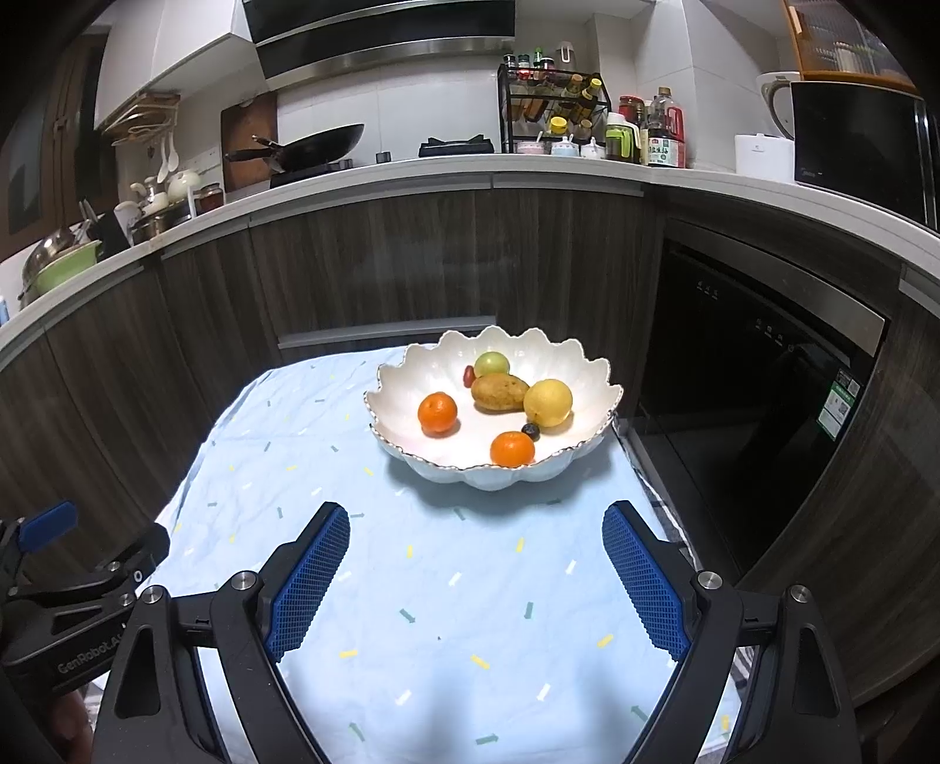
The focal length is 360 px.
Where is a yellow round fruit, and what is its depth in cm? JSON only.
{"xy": [547, 401], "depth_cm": 39.5}
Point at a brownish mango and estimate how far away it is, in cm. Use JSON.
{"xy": [499, 392], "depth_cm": 43.8}
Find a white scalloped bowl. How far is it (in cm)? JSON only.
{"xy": [593, 377], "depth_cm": 42.7}
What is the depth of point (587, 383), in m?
0.432
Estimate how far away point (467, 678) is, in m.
0.204
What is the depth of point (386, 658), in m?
0.217
